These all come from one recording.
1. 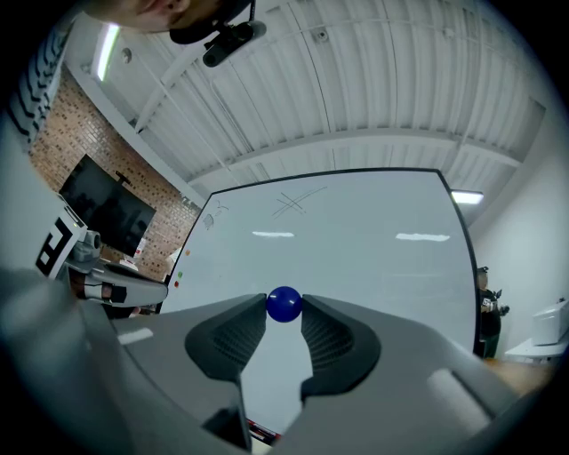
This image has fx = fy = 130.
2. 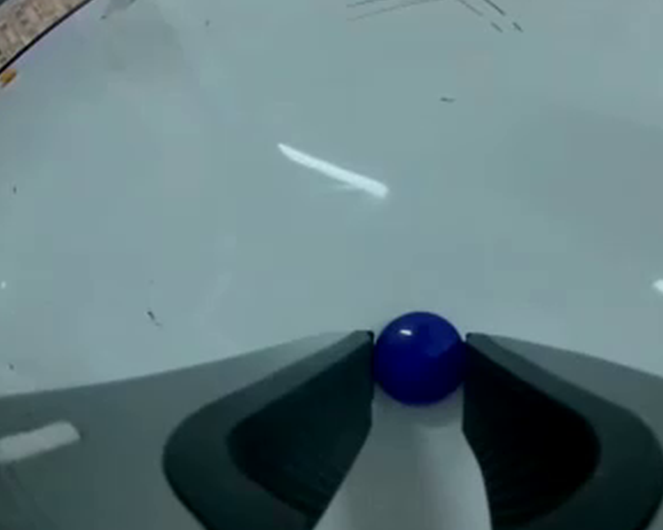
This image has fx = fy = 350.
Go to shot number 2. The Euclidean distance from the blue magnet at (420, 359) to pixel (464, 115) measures 11.4 cm.
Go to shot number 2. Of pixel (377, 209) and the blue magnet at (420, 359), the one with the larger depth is pixel (377, 209).
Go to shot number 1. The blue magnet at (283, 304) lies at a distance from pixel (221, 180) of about 224.0 cm.
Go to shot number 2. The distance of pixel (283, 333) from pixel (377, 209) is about 6.0 cm.
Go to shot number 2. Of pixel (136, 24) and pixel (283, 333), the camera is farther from pixel (136, 24).
